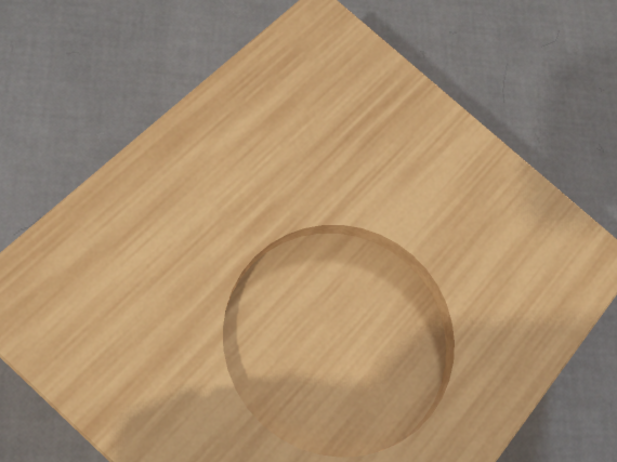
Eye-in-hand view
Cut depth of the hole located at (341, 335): 0.005 metres
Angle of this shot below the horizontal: 67 deg
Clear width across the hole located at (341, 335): 0.049 metres
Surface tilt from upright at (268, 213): 90 deg
